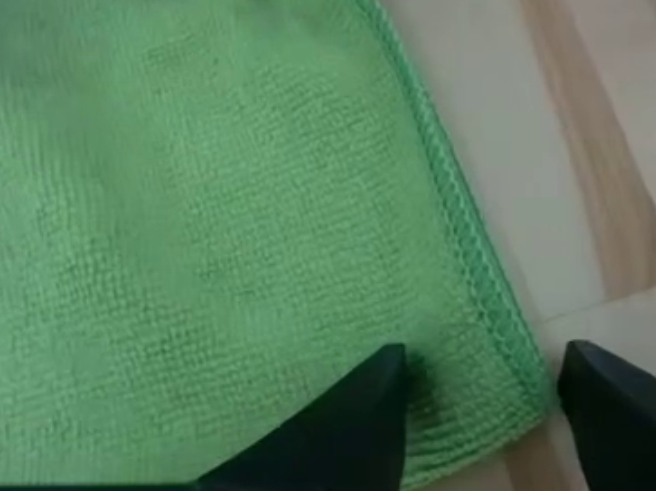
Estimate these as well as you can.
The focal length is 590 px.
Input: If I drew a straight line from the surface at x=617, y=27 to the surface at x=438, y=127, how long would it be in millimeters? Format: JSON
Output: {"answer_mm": 46}
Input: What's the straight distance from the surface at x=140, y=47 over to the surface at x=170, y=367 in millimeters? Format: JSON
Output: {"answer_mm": 75}
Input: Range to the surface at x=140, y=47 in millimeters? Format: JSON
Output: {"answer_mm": 146}
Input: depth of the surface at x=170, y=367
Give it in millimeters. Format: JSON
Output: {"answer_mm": 123}
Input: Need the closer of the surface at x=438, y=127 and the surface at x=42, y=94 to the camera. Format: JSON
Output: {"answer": "surface at x=438, y=127"}
